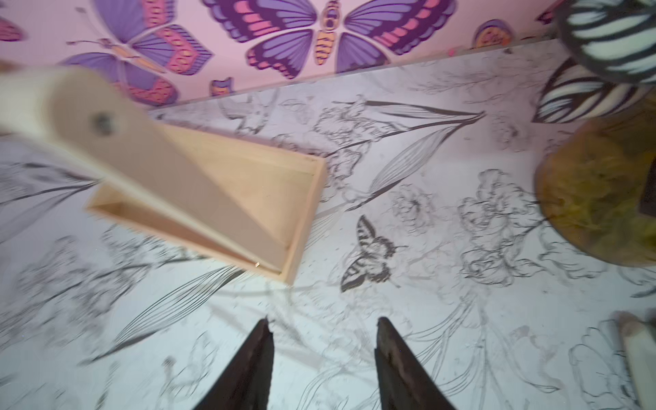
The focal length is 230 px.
Depth to the surface at (68,275), please. Use centimeters. Reply in plain English.
Answer: About 31.7 cm.
Depth to the surface at (481,170), please. Use centimeters. Reply in plain English.
Answer: About 30.6 cm.
Depth to the surface at (232,21), please. Use centimeters. Reply in plain English.
Answer: About 35.1 cm.
Depth to the surface at (72,202), please. Use centimeters. Reply in plain English.
Answer: About 36.6 cm.
Depth to the surface at (335,241), please. Use centimeters. Reply in plain English.
Answer: About 29.2 cm.
Depth to the surface at (110,137), please. Use centimeters. Reply in plain English.
Answer: About 7.0 cm.
Let me know the depth of the surface at (309,147). Use centimeters. Reply in plain English.
Answer: I'd say 35.3 cm.
How far is the surface at (110,137) from the surface at (335,241)? Use centimeters. Reply in plain English.
Answer: My estimate is 24.5 cm.
